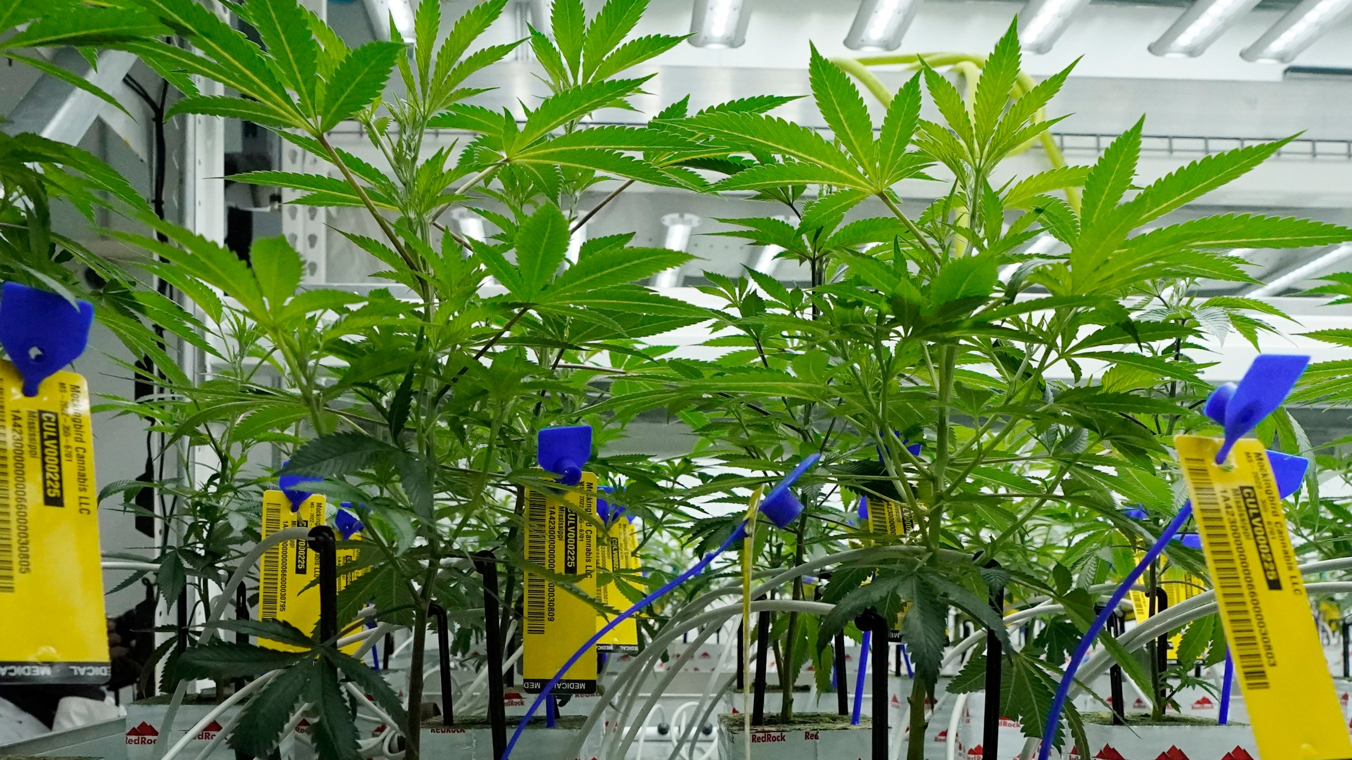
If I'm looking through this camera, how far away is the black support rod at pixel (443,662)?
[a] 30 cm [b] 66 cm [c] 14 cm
b
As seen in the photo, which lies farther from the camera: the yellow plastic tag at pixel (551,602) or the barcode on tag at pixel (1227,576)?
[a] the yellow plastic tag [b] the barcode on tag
a
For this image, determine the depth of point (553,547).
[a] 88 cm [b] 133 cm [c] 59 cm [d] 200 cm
c
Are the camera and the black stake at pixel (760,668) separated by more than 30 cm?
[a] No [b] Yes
b
